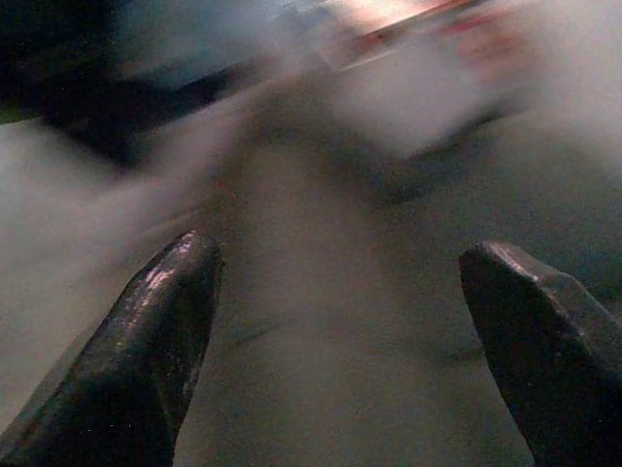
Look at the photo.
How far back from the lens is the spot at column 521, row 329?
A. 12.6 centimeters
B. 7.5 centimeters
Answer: B
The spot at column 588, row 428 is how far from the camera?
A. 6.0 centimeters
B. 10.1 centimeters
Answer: A
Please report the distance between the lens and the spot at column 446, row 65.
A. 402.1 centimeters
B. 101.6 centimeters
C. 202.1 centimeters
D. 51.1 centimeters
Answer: B
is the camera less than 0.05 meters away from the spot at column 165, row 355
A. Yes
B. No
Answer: B
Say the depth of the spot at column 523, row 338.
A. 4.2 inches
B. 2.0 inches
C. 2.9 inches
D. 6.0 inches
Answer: C
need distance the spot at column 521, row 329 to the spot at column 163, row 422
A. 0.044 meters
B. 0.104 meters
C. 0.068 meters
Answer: C
